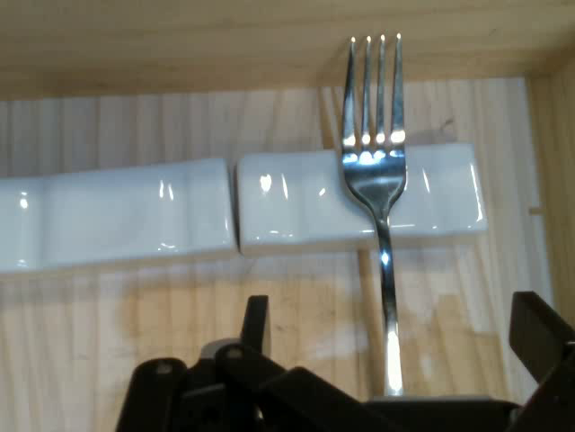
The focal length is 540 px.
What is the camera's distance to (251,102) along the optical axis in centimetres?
25.8

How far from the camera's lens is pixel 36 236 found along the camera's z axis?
227 mm

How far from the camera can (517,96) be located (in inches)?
10.32

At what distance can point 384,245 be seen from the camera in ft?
0.743

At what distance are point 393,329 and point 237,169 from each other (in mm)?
95

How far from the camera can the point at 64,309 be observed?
0.793 ft

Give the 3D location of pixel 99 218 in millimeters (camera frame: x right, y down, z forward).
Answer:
(-79, 1, 229)

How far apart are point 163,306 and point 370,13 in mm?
149

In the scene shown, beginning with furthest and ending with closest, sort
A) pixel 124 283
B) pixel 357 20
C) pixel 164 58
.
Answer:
pixel 124 283 → pixel 164 58 → pixel 357 20

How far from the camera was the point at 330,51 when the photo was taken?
0.225 m

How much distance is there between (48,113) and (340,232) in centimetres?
14.6

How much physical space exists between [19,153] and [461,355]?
22.0cm

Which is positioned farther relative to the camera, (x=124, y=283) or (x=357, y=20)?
(x=124, y=283)

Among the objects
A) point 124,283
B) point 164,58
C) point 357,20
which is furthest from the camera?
point 124,283

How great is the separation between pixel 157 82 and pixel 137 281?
3.51 inches

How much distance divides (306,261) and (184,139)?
0.080 m

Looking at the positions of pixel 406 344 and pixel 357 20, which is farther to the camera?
pixel 406 344

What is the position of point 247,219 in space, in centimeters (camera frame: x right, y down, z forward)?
(-1.7, 0.2, 23.0)

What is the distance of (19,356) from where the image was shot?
23.8cm

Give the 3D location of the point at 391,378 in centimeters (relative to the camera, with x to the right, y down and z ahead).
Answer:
(4.4, 6.9, 23.1)

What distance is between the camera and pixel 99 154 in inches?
9.94

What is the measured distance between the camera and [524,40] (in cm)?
22.8

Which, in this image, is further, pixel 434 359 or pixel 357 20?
pixel 434 359
